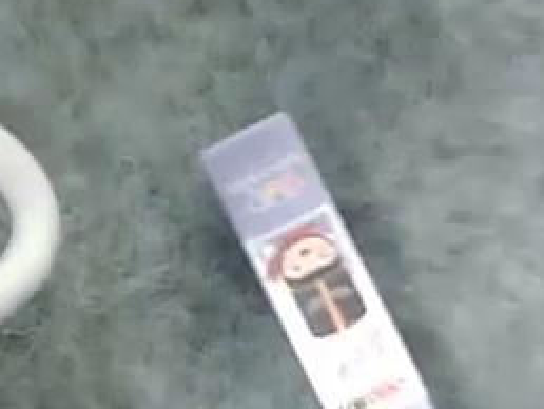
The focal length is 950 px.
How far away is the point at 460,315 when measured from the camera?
163 mm

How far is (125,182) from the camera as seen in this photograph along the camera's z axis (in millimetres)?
172

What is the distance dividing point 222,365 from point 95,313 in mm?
24

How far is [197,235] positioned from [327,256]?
2.8cm

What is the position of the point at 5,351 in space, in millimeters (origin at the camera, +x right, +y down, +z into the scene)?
(-47, 26, 166)

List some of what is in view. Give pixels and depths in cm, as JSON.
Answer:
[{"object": "small lilac box", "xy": [323, 300], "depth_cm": 15.0}]

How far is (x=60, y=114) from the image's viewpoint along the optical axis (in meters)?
0.176

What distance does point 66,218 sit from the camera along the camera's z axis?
6.75 inches

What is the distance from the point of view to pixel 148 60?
0.178 m

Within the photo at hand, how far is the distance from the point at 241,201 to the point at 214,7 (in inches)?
1.65

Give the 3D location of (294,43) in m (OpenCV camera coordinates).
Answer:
(0.004, -0.029, 0.178)

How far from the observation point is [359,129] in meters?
0.172

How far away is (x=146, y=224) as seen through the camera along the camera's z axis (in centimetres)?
17.0

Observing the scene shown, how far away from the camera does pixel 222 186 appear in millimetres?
160
